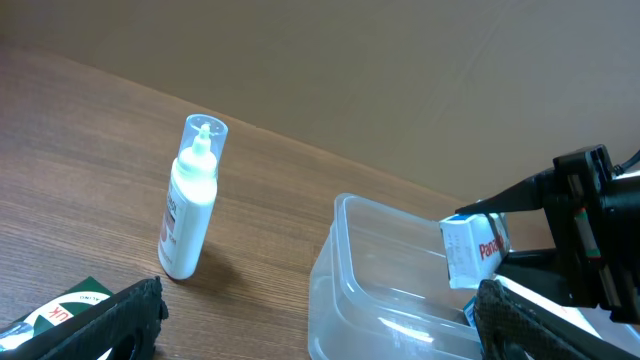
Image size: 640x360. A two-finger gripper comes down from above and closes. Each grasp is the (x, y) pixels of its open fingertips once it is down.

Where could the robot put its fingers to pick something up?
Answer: [[162, 159], [234, 169]]

